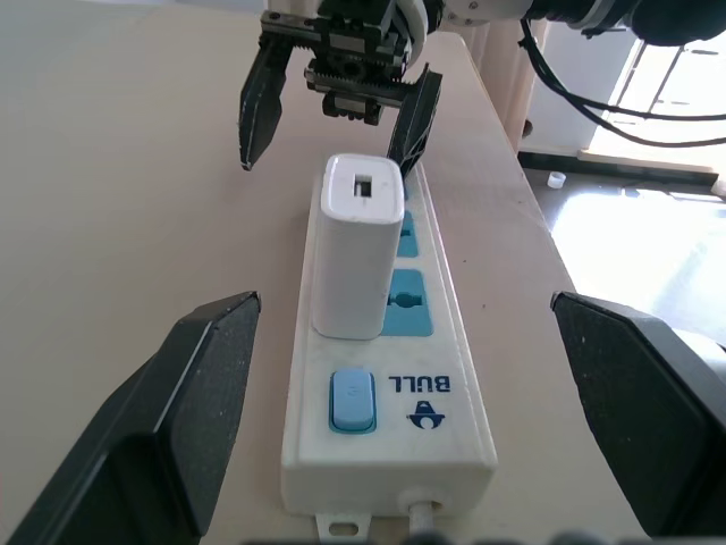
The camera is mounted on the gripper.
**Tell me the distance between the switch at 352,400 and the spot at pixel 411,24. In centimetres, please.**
Roughly 19.2 cm.

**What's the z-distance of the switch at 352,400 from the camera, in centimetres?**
Roughly 12.6 cm.

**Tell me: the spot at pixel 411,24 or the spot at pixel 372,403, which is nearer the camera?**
The spot at pixel 372,403.

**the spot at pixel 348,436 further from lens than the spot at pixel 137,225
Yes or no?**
No.

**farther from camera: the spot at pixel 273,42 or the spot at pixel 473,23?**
The spot at pixel 473,23.

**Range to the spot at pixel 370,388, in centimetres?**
Roughly 12.9 cm.

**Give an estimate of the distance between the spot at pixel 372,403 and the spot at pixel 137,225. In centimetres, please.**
Roughly 16.7 cm.

